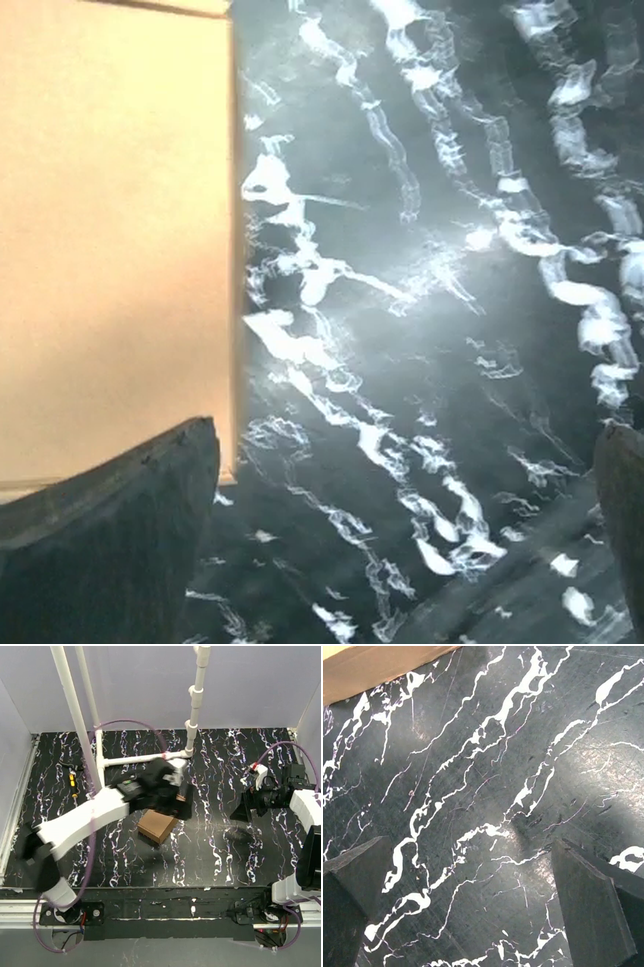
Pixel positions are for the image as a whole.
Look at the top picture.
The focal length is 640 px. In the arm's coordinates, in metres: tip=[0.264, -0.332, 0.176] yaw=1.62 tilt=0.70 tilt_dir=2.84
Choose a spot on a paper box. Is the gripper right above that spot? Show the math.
Paper box: at (90, 242)
Where the gripper would land: (311, 318)
Gap right in the picture ≈ -0.084 m
Gap up in the picture ≈ 0.040 m
Picture right, in the arm's axes = (cos(yaw), sin(yaw)) = (cos(1.62), sin(1.62)) = (-0.049, 0.999)
Picture up, in the arm's axes = (-sin(yaw), cos(yaw)) = (-0.999, -0.049)
Move = gap right · picture right + gap up · picture up = -0.084 · (-0.049, 0.999) + 0.040 · (-0.999, -0.049) = (-0.036, -0.086) m
Goal = tip + move = (0.264, -0.332) + (-0.036, -0.086) = (0.228, -0.418) m
Distance to move = √((-0.036)² + (-0.086)²) = 0.093 m
Lined up (within 0.02 m)? 0.093 ≥ 0.02, so no
